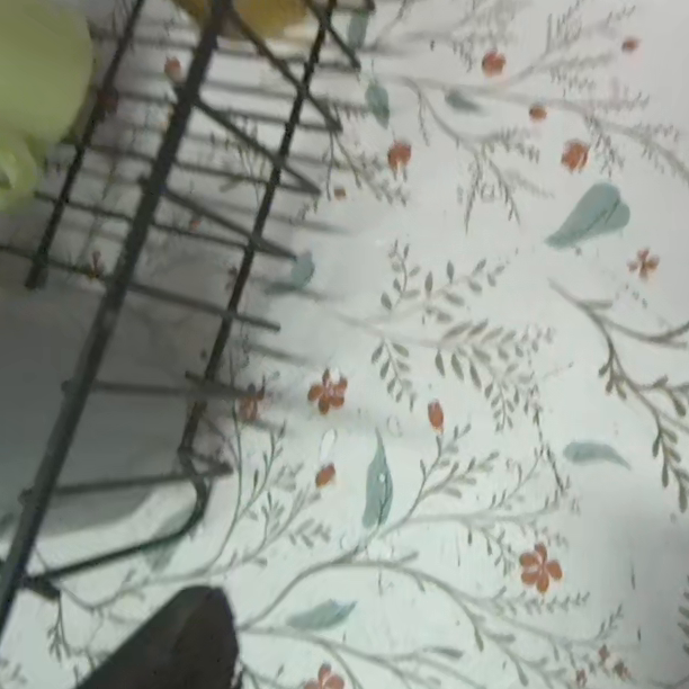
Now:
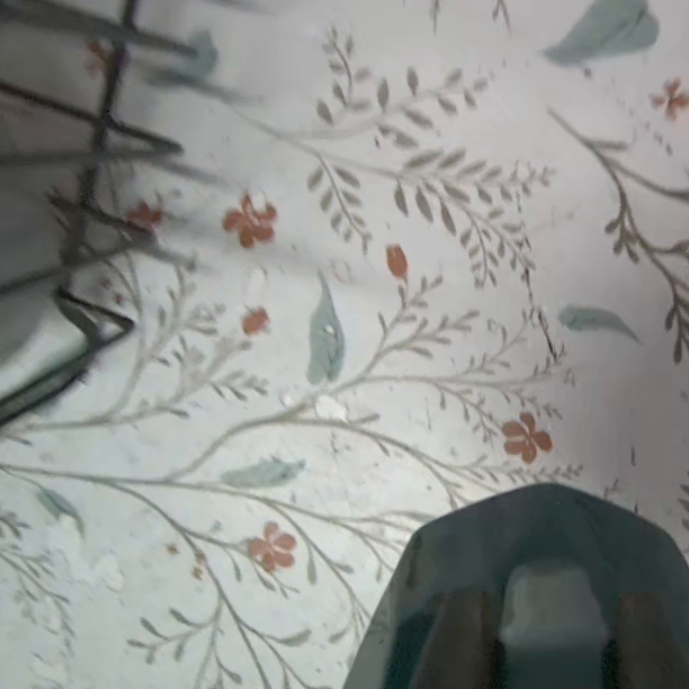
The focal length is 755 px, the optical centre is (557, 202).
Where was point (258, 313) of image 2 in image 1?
[328, 468]
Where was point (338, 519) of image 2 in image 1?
[381, 658]
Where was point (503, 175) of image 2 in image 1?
[517, 336]
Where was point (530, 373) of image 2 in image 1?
[542, 505]
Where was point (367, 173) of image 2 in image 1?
[415, 345]
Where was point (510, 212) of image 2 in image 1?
[523, 365]
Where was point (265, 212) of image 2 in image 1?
[338, 383]
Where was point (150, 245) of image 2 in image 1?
[253, 418]
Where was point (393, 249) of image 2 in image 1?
[433, 405]
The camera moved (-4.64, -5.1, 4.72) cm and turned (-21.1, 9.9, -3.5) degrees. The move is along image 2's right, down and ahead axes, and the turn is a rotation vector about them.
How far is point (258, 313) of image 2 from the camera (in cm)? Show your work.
Same point in image 1: (328, 468)
Lens distortion: small, but non-square pixels can throw off triangulation
Depth by eye ≈ 23.5 cm
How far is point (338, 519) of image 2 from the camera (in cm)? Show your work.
Same point in image 1: (381, 658)
Lens distortion: small, but non-square pixels can throw off triangulation
Depth by eye ≈ 23.3 cm
